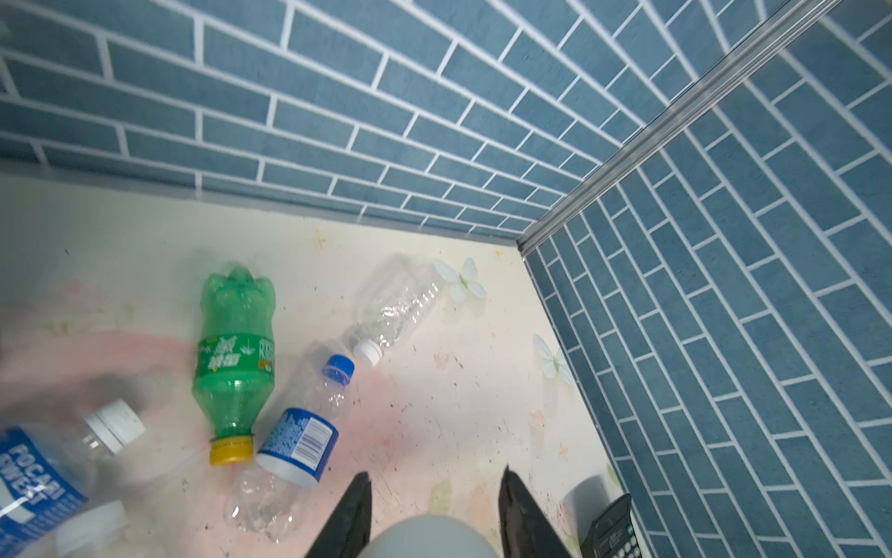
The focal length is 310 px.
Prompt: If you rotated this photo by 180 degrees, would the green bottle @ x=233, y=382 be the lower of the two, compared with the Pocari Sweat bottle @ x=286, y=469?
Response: yes

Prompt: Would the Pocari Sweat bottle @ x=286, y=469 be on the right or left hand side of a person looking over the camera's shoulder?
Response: left

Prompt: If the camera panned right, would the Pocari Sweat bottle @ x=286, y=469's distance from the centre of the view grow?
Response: yes

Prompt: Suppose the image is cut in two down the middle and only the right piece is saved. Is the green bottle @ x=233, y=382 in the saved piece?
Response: no

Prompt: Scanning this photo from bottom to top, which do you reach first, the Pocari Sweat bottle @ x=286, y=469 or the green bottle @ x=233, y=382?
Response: the Pocari Sweat bottle

